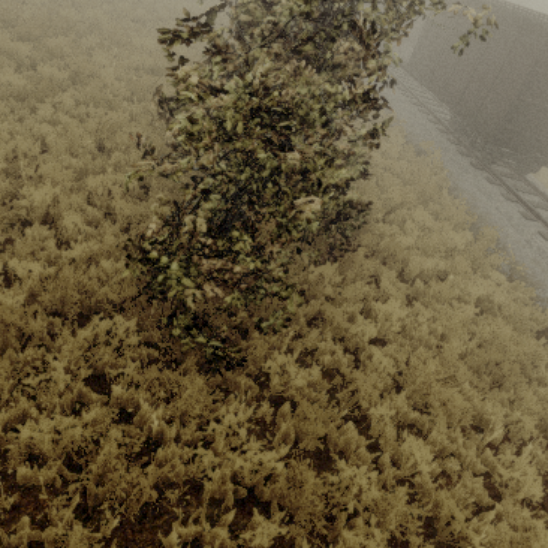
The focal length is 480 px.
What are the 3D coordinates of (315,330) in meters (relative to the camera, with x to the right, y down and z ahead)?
(0.64, 0.79, 7.14)

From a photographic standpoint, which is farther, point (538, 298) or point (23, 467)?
point (538, 298)

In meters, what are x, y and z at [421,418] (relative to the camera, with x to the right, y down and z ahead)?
(2.04, 1.94, 6.57)

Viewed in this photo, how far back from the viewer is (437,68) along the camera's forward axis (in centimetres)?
1705

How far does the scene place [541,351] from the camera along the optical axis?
7.84 meters

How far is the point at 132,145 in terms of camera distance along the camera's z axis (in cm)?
981

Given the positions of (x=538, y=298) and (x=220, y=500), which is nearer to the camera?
(x=220, y=500)

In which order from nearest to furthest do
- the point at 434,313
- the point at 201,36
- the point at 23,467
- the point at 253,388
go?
1. the point at 23,467
2. the point at 253,388
3. the point at 201,36
4. the point at 434,313

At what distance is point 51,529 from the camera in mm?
4783

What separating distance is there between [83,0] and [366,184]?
13310mm

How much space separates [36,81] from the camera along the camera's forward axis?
11.0 meters

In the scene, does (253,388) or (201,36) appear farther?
(201,36)

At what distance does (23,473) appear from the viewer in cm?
494

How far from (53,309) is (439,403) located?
5142 millimetres

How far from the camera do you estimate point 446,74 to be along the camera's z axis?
1638 centimetres

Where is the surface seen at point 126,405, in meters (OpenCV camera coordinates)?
(-1.57, 1.40, 5.81)

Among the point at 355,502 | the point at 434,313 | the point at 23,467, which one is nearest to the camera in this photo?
the point at 23,467

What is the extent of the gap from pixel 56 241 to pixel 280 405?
13.5 ft

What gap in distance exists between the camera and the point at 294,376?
6.21 metres

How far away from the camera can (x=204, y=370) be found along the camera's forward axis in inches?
253

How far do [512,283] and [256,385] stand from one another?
21.4 ft

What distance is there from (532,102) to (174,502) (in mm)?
13639

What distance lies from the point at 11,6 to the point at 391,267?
1328 centimetres
